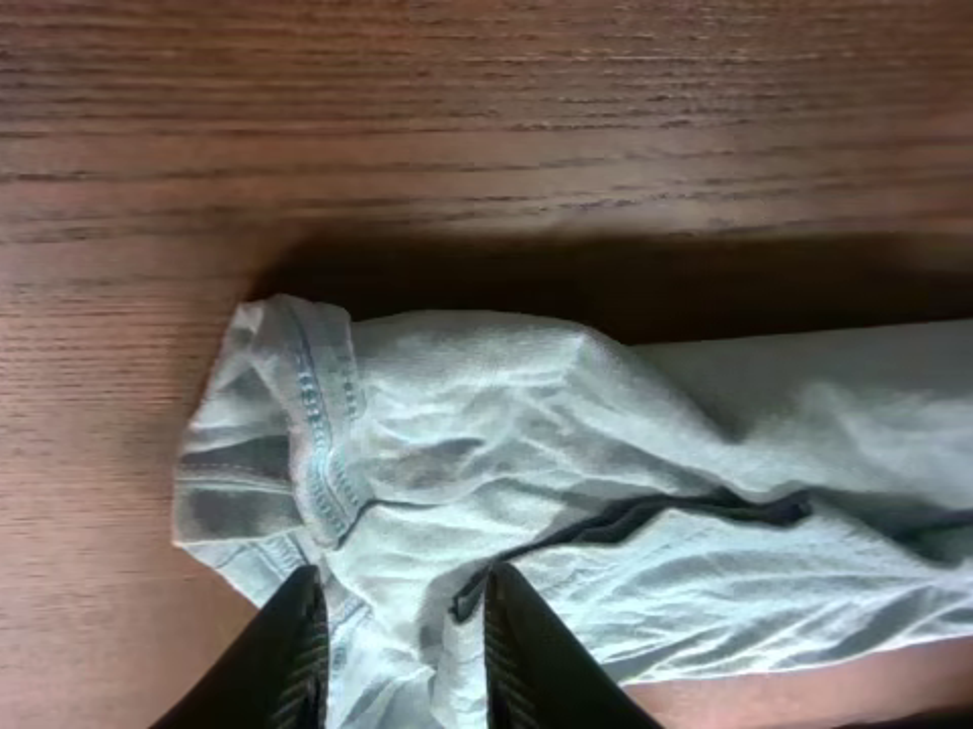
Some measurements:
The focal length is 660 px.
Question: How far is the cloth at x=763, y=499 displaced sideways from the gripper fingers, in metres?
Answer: 0.082 right

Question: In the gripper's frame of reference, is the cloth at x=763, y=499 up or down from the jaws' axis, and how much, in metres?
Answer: 0.022 down

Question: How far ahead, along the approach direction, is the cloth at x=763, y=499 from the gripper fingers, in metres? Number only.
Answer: 0.052

